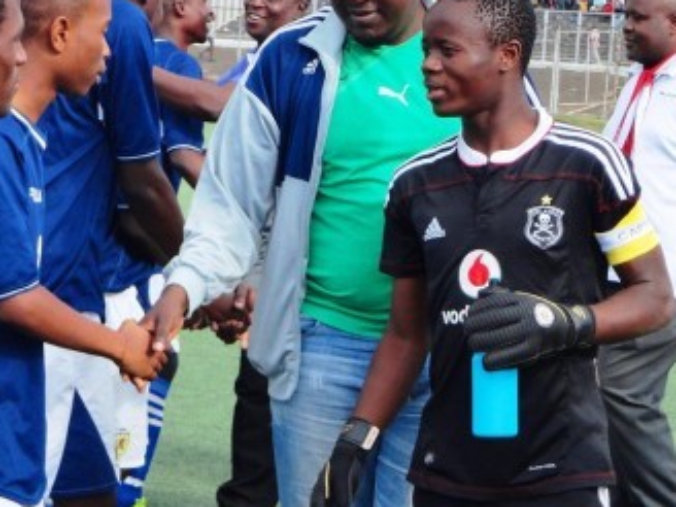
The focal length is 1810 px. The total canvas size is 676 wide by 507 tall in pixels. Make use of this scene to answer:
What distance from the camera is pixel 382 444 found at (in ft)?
15.2

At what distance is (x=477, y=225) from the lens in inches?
161

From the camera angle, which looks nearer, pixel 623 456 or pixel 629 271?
pixel 629 271

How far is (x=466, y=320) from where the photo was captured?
13.0 ft

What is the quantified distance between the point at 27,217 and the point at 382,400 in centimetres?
97

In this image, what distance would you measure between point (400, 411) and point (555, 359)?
0.64m

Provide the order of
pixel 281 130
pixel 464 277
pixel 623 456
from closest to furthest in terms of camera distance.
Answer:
pixel 464 277 → pixel 281 130 → pixel 623 456

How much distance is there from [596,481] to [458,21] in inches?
43.0

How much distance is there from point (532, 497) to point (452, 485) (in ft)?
0.60

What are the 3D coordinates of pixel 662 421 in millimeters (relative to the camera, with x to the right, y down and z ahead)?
(1353, 701, 7576)

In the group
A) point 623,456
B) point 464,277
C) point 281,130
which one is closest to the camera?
point 464,277

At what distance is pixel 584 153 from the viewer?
4.10 metres

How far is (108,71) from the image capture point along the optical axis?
5.20 m

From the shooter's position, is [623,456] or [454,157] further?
[623,456]

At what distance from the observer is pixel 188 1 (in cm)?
802

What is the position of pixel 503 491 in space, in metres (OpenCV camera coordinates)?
(0.37, 0.53, 4.00)

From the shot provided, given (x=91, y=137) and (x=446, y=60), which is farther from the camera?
(x=91, y=137)

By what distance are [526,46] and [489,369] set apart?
0.81m

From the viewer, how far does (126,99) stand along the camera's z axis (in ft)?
17.1

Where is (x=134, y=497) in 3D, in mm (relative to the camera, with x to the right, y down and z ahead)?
(-787, 947, 6973)

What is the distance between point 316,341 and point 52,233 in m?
0.96

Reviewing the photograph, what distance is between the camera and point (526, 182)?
4.08 m

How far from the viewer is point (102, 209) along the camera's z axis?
5341 mm
